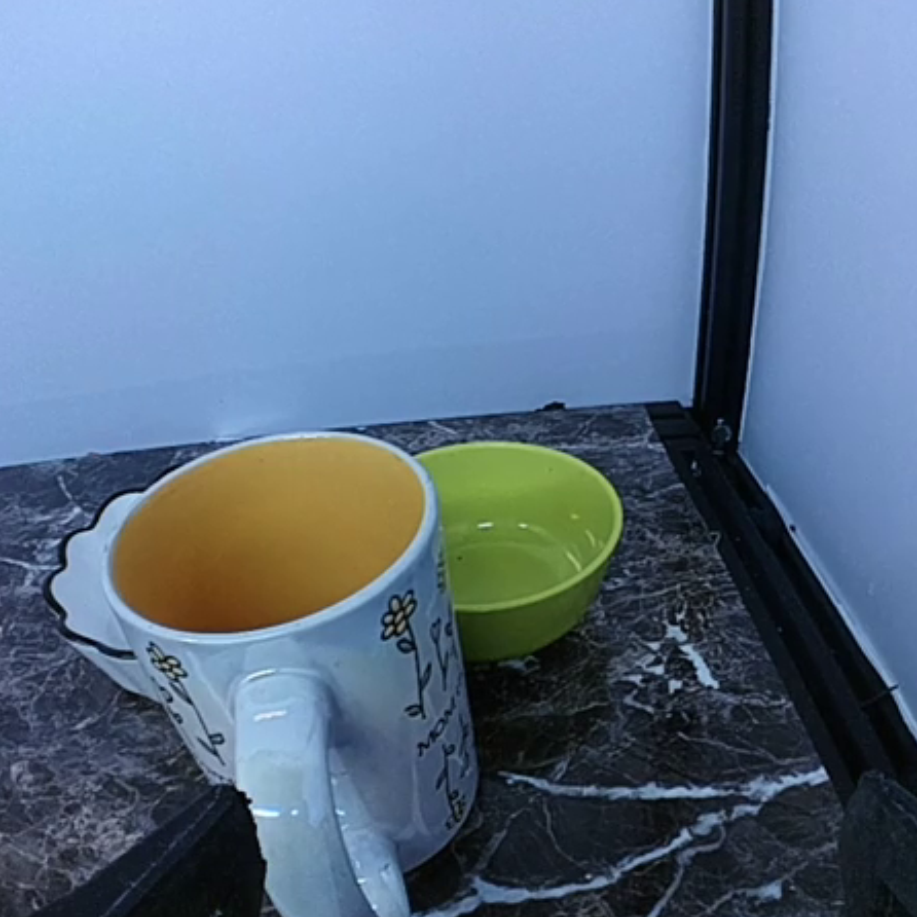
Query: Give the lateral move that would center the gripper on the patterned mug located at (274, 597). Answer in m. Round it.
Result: 0.09 meters left.
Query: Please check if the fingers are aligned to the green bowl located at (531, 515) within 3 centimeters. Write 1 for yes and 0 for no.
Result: 0
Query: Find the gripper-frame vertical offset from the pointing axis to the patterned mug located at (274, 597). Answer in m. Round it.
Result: 0.03 meters down.
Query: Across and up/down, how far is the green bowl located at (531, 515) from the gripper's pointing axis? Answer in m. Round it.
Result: 0.01 meters left / 0.07 meters down.
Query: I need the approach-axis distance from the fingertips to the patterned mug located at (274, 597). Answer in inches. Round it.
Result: 4 inches.
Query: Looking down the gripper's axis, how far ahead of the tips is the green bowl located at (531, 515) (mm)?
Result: 220 millimeters.
